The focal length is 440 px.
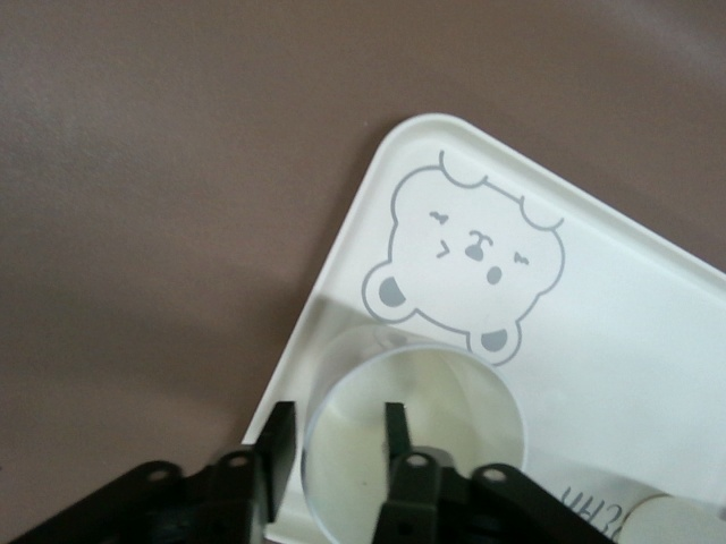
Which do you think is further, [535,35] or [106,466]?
[535,35]

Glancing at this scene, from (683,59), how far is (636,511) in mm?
264

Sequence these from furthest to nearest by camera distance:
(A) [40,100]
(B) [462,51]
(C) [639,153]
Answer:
(C) [639,153], (B) [462,51], (A) [40,100]

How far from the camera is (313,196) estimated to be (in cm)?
21.2

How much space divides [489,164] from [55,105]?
0.20m

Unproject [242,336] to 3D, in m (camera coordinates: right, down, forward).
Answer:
(-0.060, 0.028, 0.211)

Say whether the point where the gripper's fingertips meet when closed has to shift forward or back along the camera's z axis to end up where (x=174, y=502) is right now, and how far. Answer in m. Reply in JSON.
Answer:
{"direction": "back", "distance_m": 0.056}

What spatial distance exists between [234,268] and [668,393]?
0.850 ft

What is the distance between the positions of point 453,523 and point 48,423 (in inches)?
7.44

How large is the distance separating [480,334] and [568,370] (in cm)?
5.9

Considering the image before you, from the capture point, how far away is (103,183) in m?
0.19

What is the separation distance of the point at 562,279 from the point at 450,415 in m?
0.10

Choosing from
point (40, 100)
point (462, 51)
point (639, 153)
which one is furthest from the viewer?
point (639, 153)

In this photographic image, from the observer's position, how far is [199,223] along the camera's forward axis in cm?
20.2

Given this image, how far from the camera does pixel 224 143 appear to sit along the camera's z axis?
0.661 feet

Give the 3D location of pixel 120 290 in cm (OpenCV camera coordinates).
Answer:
(-11.2, 0.6, 19.8)

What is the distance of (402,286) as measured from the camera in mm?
220

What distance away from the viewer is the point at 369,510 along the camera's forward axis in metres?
0.15

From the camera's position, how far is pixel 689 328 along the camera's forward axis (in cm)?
25.8

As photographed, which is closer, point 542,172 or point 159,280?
point 159,280

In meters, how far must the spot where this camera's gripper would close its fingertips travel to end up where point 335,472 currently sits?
0.01

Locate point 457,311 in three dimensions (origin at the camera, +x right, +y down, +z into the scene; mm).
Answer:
(47, 18, 227)

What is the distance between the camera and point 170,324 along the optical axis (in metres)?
0.20

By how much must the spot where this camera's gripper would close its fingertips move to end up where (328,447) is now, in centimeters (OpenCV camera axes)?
(-0.5, 0.8, 1.5)

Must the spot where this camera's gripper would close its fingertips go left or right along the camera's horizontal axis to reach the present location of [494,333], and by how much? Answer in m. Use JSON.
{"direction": "right", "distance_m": 0.078}

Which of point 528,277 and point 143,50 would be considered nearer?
point 143,50

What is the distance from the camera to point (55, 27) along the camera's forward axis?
18.4 cm
